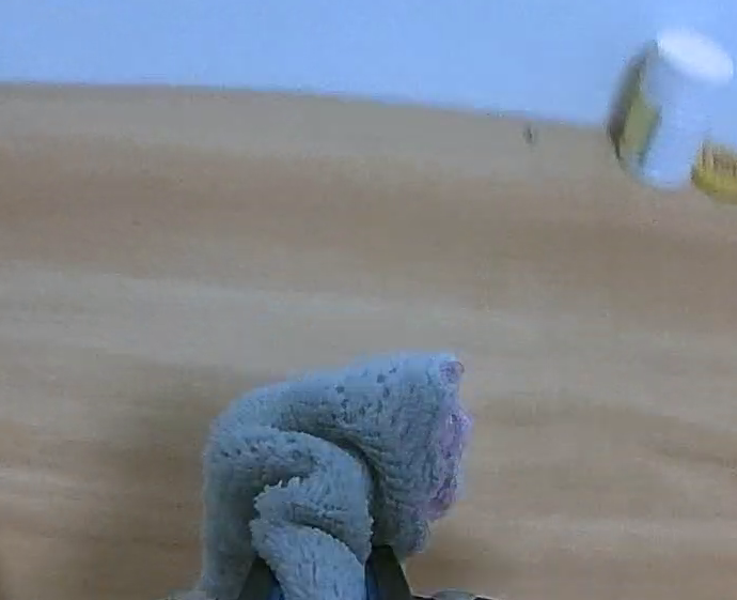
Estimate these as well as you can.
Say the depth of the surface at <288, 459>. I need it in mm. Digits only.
121
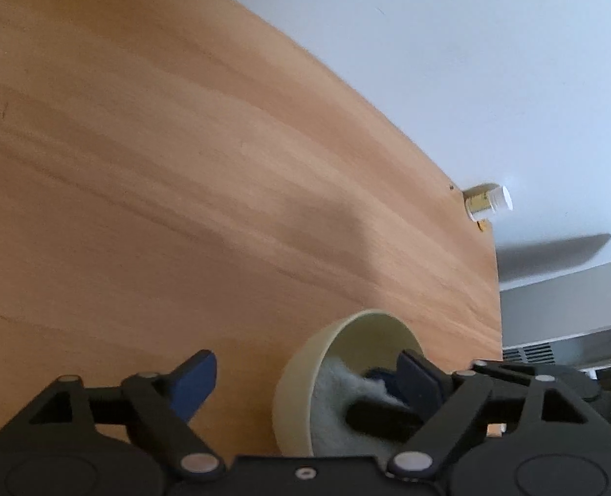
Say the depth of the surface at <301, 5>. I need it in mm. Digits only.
305
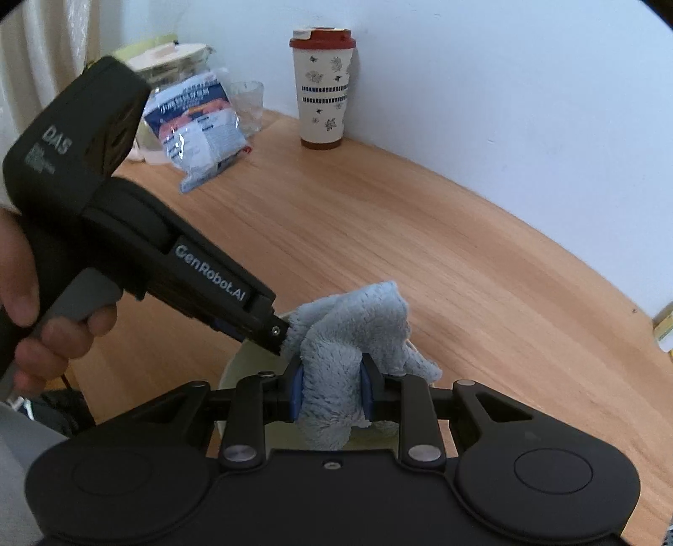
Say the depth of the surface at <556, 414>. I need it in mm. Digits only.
203
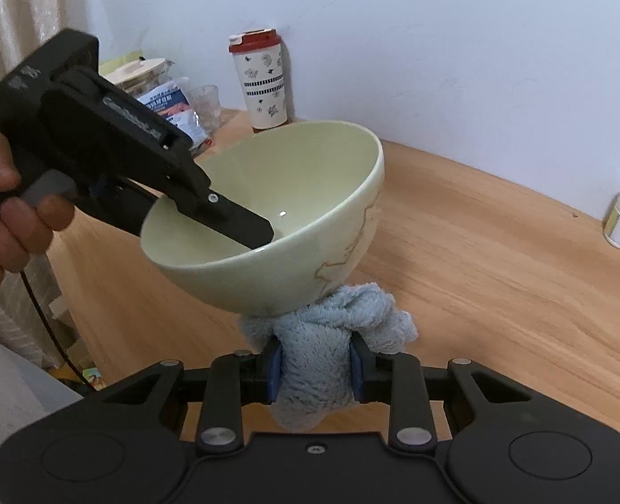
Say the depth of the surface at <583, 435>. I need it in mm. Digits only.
42
